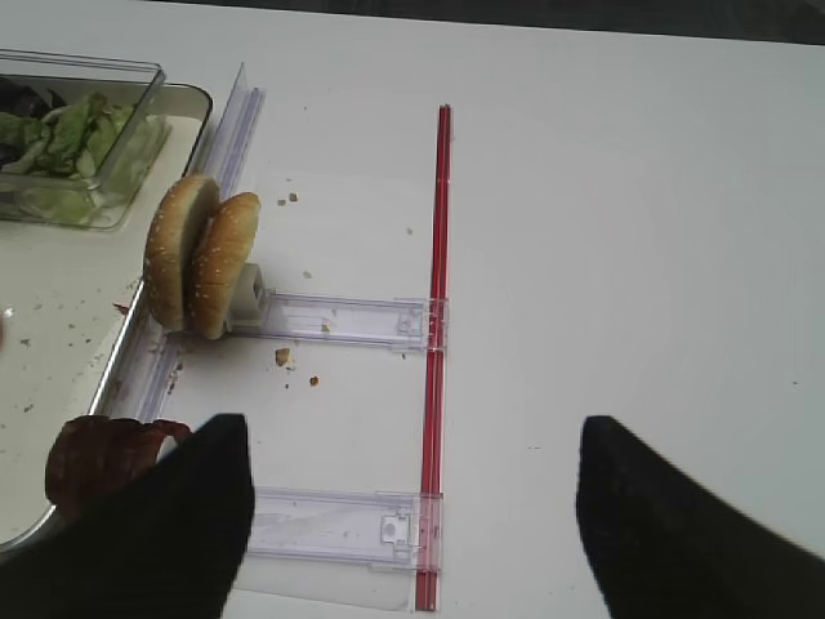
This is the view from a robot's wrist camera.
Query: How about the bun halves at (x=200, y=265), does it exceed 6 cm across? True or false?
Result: false
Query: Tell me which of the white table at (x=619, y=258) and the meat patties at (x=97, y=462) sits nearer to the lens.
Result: meat patties
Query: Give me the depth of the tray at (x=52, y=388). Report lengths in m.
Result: 0.370
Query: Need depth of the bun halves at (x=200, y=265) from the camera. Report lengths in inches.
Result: 13.3
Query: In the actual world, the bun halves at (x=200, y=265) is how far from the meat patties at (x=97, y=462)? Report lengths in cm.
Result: 10.9
